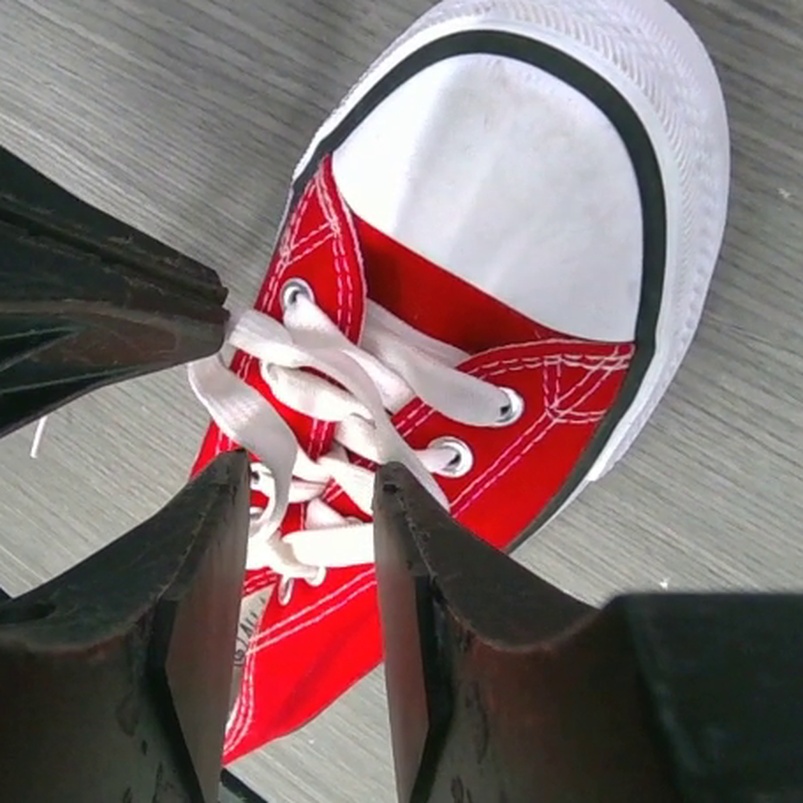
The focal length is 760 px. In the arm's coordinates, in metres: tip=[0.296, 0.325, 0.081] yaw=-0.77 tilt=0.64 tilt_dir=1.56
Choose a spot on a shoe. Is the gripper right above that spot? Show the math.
Shoe: pixel (456, 346)
Going straight down, the gripper lands at: (355, 422)
Offset right in the picture ≈ 0.019 m
Offset up in the picture ≈ 0.020 m
Picture right, in the arm's axes = (cos(yaw), sin(yaw)) = (cos(-0.77), sin(-0.77)) = (0.718, -0.696)
Picture up, in the arm's axes = (-sin(yaw), cos(yaw)) = (0.696, 0.718)
Move = offset right × picture right + offset up × picture up = 0.019 × (0.718, -0.696) + 0.020 × (0.696, 0.718) = (0.028, 0.001) m
Goal = tip + move = (0.296, 0.325) + (0.028, 0.001) = (0.324, 0.326) m
Distance to move = √(0.028² + 0.001²) = 0.028 m
Lined up (within 0.02 m)? 0.028 ≥ 0.02, so no
